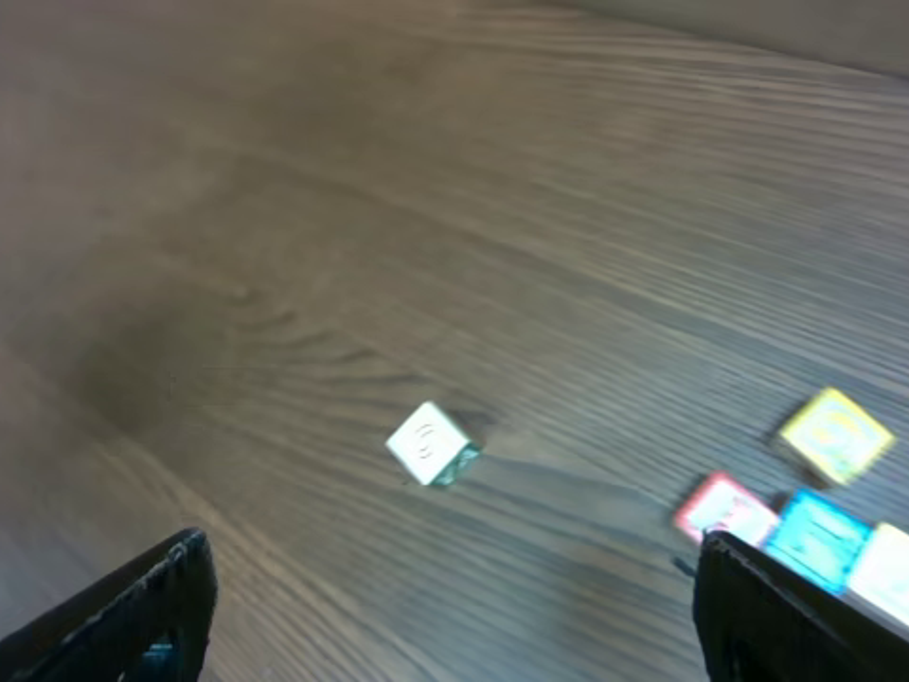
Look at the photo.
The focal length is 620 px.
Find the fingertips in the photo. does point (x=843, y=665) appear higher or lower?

Lower.

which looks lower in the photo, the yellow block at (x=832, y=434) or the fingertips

The fingertips.

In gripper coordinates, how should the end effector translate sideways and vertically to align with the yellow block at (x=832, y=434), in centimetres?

Right by 15.5 cm / down by 6.9 cm.

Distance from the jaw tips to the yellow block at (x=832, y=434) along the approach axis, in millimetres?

About 140 mm.

